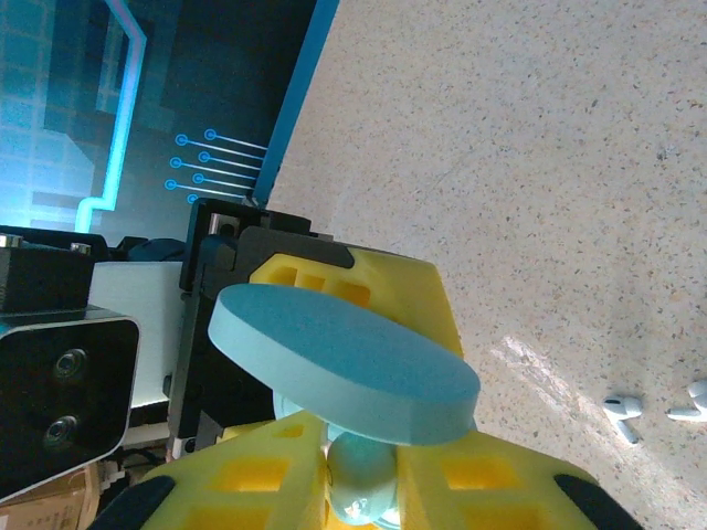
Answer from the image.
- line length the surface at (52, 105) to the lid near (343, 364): 25.2 inches
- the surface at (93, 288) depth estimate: 5.4 inches
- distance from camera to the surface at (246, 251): 5.1 inches
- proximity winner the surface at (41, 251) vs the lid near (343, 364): the lid near (343, 364)
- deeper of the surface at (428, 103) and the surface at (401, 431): the surface at (428, 103)
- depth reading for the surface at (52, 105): 21.2 inches
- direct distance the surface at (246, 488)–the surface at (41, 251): 3.2 inches
